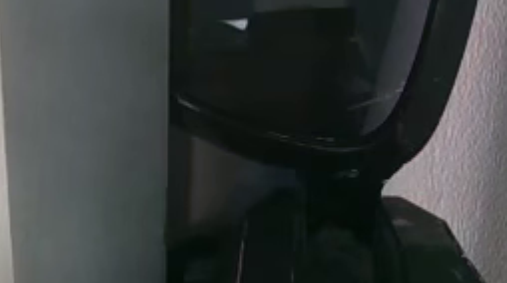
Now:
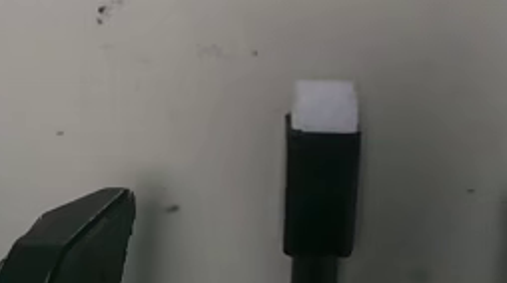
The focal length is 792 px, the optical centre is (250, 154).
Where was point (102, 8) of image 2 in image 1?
out of view
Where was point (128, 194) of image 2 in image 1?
out of view
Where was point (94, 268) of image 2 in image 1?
on the gripper
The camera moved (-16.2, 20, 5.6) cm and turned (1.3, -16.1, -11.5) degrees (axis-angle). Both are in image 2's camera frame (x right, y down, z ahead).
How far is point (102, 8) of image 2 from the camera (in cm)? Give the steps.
In image 1: out of view, so can't triangulate
Depth by eye ≈ 14.3 cm
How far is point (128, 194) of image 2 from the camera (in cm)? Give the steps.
In image 1: out of view, so can't triangulate
Depth by eye ≈ 13.1 cm
